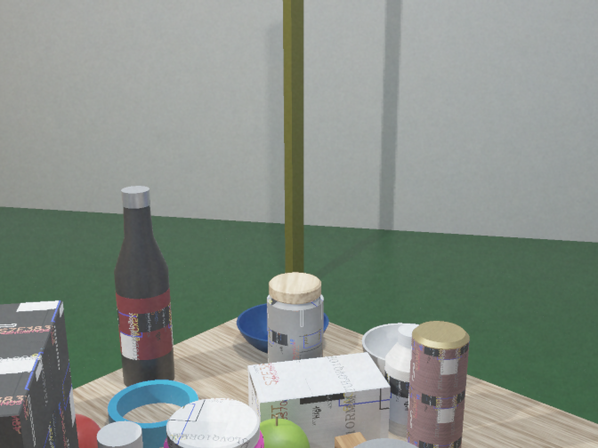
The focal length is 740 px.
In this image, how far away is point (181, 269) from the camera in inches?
115.03

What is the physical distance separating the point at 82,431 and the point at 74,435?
2.58 inches

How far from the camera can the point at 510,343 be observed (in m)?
2.318

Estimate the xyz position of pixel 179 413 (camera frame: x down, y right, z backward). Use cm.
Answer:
(15.6, -9.8, -60.5)

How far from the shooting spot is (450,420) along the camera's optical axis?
0.690 m

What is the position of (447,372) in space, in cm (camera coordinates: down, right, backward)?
(13.5, 13.5, -67.2)

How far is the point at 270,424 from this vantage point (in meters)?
0.680

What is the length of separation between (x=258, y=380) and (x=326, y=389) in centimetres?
7.0

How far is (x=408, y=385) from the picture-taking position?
2.419 ft

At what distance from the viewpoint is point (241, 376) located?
0.875m

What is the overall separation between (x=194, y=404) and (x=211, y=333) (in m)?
0.365

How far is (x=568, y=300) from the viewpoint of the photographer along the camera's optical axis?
262.6 cm

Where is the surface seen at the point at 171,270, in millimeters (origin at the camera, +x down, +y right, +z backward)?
(185, -504, -2913)

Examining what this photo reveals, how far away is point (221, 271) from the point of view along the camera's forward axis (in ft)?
9.523

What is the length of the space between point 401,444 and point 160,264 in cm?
37.6

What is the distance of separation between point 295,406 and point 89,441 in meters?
0.193

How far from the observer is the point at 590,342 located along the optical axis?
232.2 centimetres

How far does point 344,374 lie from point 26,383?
0.364m
